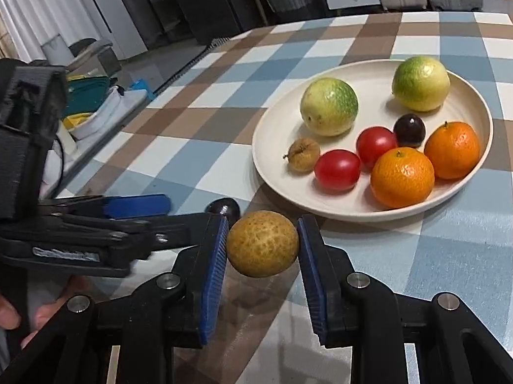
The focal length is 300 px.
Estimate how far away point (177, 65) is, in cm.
243.1
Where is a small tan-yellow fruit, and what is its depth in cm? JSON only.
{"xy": [262, 243], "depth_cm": 10.9}
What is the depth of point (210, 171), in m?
0.29
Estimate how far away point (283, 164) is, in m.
0.25
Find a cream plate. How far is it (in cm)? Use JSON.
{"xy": [479, 100], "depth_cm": 19.4}
